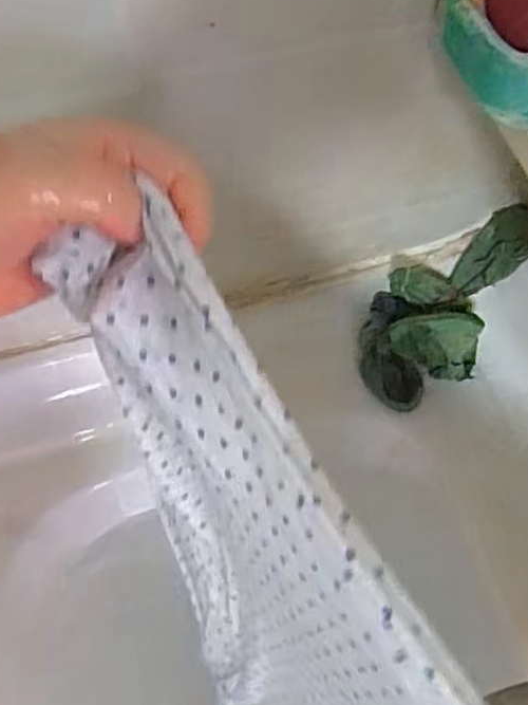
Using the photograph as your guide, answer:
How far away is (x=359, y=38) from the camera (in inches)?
14.34

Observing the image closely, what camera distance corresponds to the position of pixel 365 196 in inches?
18.65

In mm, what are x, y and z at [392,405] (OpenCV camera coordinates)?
(92, 37, 527)

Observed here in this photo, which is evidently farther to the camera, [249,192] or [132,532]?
[132,532]

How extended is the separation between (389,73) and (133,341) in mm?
226

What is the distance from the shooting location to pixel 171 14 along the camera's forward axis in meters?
0.323

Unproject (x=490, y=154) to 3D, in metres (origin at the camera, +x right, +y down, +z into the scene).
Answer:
(0.148, -0.129, 0.469)

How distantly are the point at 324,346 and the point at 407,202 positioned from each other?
0.384 ft

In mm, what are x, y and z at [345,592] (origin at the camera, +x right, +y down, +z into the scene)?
(24, 70, 222)

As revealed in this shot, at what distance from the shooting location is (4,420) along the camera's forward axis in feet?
1.698

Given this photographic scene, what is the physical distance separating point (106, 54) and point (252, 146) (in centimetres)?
9.9

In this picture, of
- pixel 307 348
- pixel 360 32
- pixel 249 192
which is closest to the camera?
pixel 360 32

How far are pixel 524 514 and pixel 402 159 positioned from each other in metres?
0.247

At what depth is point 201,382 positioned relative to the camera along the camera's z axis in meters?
0.249

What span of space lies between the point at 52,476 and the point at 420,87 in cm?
34.0

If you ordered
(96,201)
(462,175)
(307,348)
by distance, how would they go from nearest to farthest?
(96,201) < (462,175) < (307,348)

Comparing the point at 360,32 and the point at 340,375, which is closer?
the point at 360,32

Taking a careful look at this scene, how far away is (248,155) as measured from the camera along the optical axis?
40.8 centimetres

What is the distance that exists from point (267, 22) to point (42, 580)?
401 millimetres

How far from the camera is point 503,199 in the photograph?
518 millimetres

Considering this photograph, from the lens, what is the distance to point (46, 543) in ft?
1.766

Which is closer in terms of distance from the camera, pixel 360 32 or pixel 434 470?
pixel 360 32

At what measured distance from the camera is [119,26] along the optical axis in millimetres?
323
